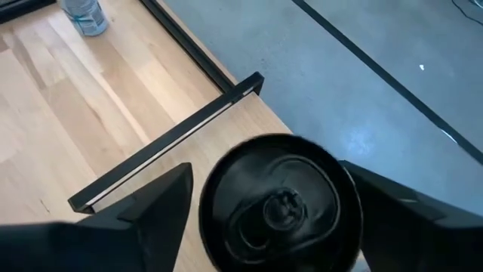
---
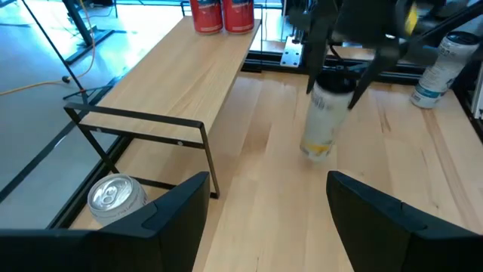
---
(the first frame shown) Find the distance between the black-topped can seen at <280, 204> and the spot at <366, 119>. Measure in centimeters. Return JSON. {"result_cm": 152.7}
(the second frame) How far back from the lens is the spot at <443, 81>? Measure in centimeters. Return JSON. {"result_cm": 50.3}
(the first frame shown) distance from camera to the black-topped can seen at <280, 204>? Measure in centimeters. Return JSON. {"result_cm": 8.5}
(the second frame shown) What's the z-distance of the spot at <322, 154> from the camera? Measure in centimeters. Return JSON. {"result_cm": 41.7}
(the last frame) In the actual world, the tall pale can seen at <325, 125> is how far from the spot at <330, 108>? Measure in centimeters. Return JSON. {"result_cm": 3.1}
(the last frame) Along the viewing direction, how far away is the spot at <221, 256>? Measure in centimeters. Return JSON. {"result_cm": 36.2}
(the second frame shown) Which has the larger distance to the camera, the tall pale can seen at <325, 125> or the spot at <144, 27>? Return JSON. {"result": "spot at <144, 27>"}
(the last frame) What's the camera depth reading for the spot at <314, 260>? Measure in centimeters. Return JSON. {"result_cm": 35.2}
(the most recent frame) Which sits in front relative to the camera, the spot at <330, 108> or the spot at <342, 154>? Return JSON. {"result": "spot at <330, 108>"}
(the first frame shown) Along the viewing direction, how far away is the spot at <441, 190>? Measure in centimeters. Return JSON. {"result_cm": 133.1}
